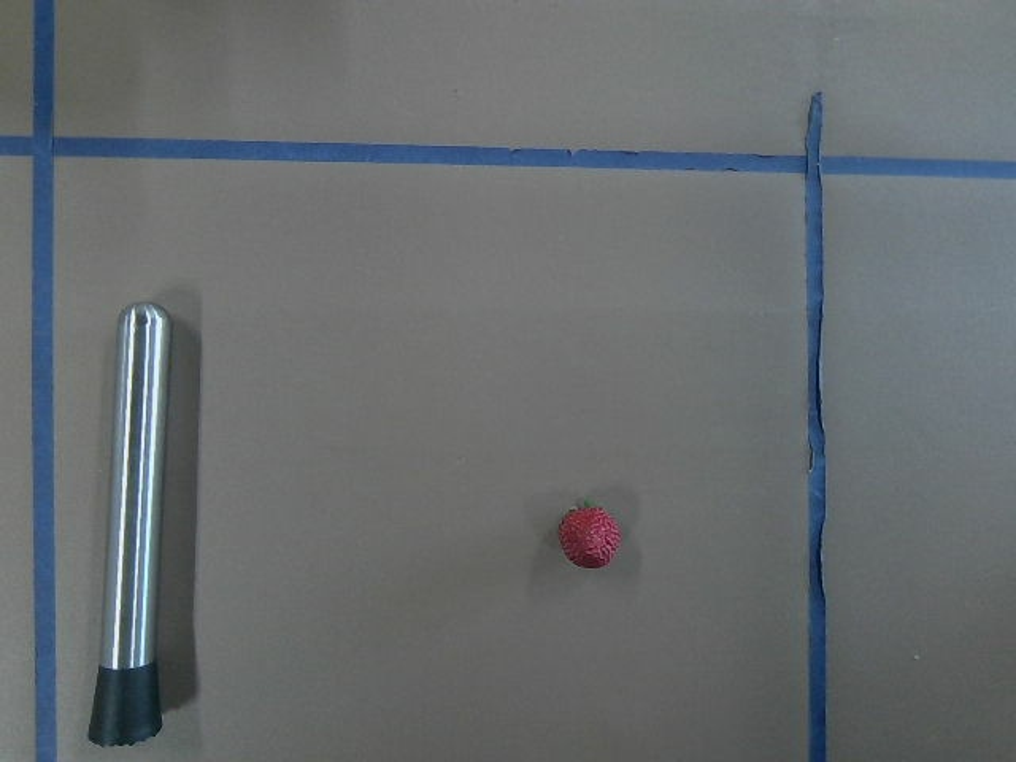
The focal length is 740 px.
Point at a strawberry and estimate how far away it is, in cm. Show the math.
Location: (588, 532)
Opposite edges: (563, 517), (613, 554)
Size in the image = sqrt((613 - 563)^2 + (554 - 517)^2) = 62 px
Actual size: about 3.0 cm
Distance = focal length * actual size / size in the image = 740 * 3.0 / 62 = 35.8 cm
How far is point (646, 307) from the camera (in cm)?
39.3
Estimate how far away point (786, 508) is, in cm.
40.1
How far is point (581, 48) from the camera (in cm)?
39.0
